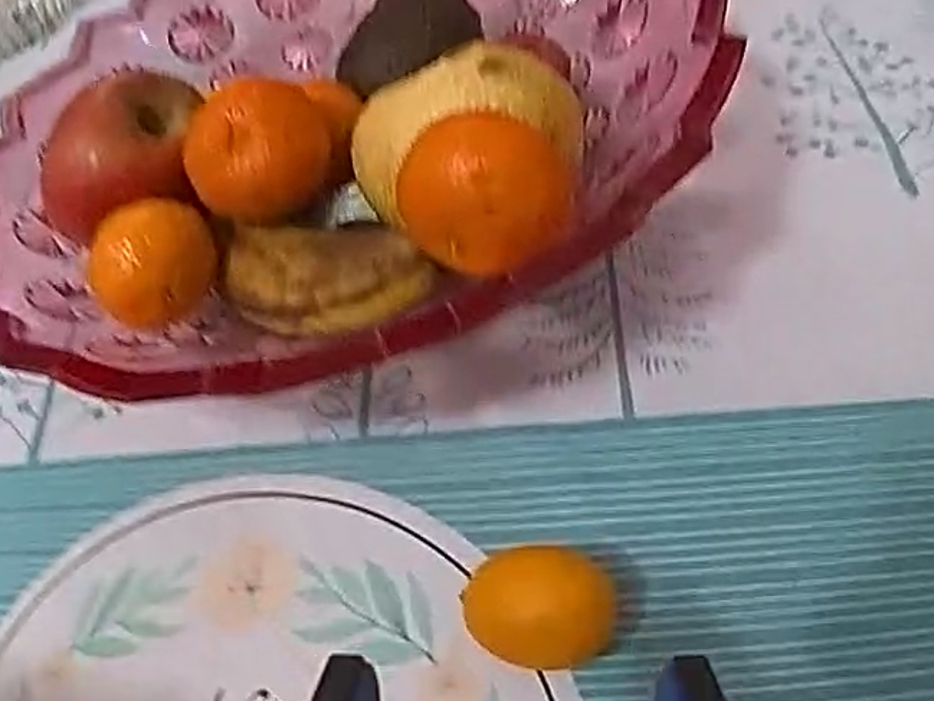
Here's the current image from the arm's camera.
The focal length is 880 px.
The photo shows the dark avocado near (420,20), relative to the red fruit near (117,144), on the right.
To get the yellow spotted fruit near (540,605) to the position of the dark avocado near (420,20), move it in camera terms 4.0 cm left, 19.2 cm up and 8.8 cm forward.
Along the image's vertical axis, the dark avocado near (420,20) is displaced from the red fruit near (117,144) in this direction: up.
